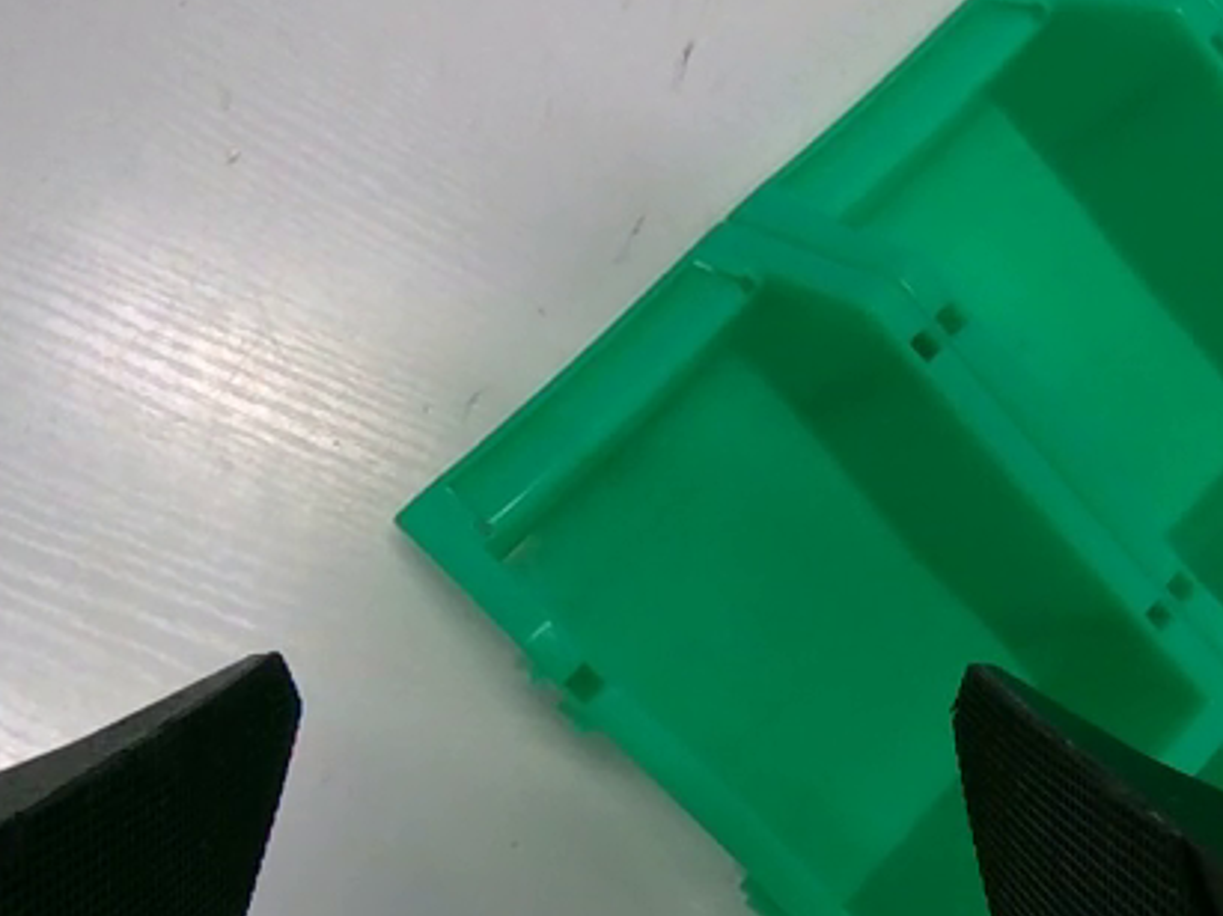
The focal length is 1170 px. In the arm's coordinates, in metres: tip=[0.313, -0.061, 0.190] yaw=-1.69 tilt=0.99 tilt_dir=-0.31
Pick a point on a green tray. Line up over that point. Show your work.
Green tray: pixel (1161, 364)
Spot straight below the gripper: (465, 657)
Error right in the picture ≈ 0.219 m
Error up in the picture ≈ 0.097 m
Picture right, in the arm's axes = (cos(yaw), sin(yaw)) = (cos(-1.69), sin(-1.69)) = (-0.119, -0.993)
Picture up, in the arm's axes = (-sin(yaw), cos(yaw)) = (0.993, -0.119)
Move = error right * picture right + error up * picture up = 0.219 * (-0.119, -0.993) + 0.097 * (0.993, -0.119) = (0.070, -0.229) m
Goal = tip + move = (0.313, -0.061) + (0.070, -0.229) = (0.383, -0.290) m
Length of the move = sqrt(0.070^2 + (-0.229)^2) = 0.239 m
Lined up before the move (within 0.02 m)? 0.239 >= 0.02, so no
